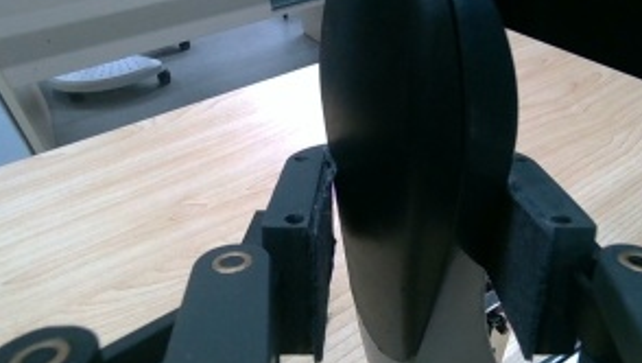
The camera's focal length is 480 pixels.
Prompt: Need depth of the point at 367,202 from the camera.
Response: 9.5 centimetres.

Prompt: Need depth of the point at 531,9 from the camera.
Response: 139.2 centimetres.

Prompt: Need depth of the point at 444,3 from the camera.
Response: 7.1 centimetres.

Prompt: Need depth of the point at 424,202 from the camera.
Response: 8.0 centimetres.

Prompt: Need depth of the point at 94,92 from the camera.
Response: 192.5 centimetres.

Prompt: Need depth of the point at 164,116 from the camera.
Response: 54.8 centimetres.

